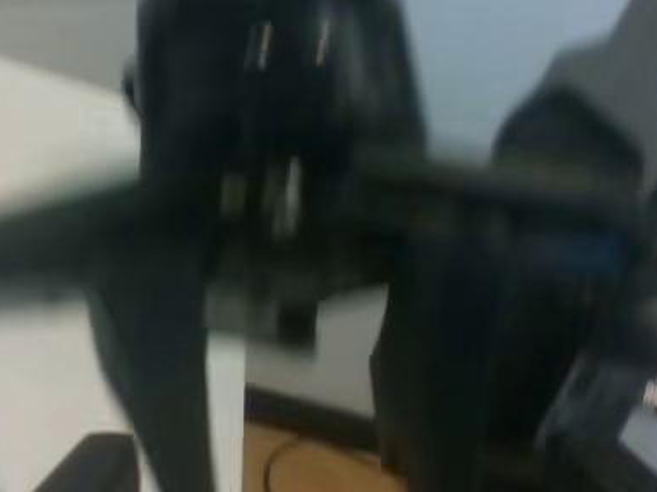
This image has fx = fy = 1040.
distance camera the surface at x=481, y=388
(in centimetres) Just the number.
21.4
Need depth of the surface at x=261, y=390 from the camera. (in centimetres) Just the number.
178.1
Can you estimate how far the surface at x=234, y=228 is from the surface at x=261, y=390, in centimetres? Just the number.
159.8
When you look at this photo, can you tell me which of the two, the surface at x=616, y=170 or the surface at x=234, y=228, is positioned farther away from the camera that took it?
surface at x=616, y=170
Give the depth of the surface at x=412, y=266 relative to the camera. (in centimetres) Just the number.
21.2
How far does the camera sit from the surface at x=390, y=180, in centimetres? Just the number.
21.0
